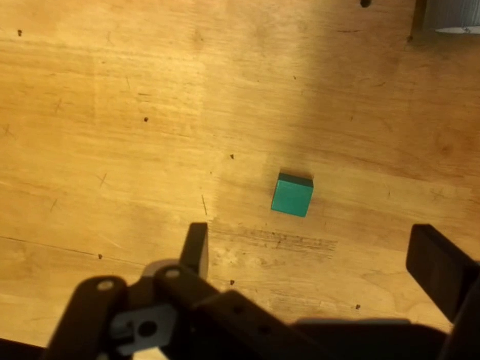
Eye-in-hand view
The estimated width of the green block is 1.4 in.
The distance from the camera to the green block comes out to 13.9 in.
